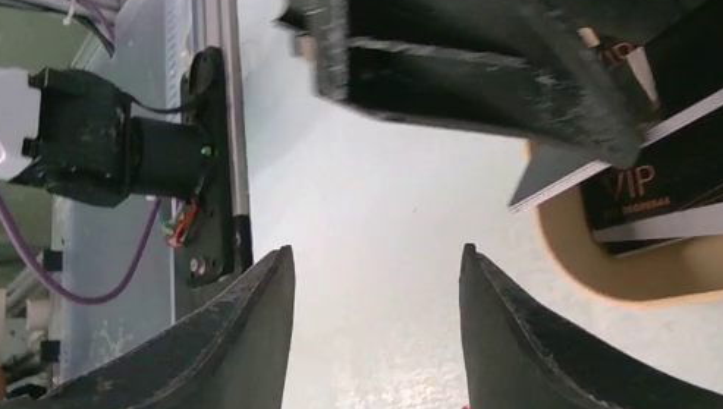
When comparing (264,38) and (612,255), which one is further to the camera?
(264,38)

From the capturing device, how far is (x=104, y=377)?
78 mm

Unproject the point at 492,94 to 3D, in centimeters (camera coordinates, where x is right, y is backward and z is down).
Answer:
(3.5, -16.7, -2.9)

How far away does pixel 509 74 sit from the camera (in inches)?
6.25

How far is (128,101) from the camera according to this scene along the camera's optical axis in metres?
0.485

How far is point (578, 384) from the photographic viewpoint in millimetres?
73

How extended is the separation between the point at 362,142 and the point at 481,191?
0.331 ft

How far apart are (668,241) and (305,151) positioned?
10.40 inches

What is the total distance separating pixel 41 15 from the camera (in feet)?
2.925

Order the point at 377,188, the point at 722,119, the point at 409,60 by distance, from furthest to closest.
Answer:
the point at 377,188, the point at 722,119, the point at 409,60

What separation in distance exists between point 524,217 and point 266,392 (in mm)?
196

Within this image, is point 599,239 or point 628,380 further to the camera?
point 599,239

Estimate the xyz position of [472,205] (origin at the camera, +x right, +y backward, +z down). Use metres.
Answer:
(0.054, -0.307, 0.001)

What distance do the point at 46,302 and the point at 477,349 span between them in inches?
36.91

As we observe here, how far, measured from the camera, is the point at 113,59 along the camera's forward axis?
2.602ft

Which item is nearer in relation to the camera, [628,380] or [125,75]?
[628,380]

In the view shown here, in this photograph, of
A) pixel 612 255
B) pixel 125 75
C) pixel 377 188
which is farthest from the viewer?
pixel 125 75

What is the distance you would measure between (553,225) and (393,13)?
0.340 ft

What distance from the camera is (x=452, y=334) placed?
1.016ft

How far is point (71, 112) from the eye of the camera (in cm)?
44.1

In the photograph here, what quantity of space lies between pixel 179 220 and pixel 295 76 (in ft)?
0.577

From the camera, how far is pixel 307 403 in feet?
1.316

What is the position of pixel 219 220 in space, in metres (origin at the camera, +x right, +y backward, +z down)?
(-0.110, -0.499, 0.012)
